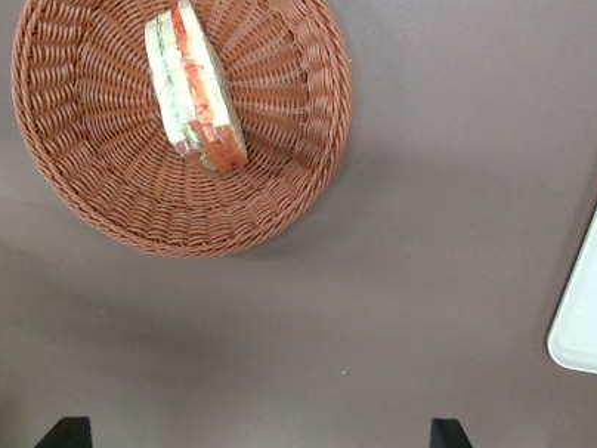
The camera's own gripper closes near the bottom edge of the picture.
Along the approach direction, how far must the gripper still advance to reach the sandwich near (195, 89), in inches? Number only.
11.9

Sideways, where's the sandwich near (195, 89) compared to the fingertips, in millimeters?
73 to the left

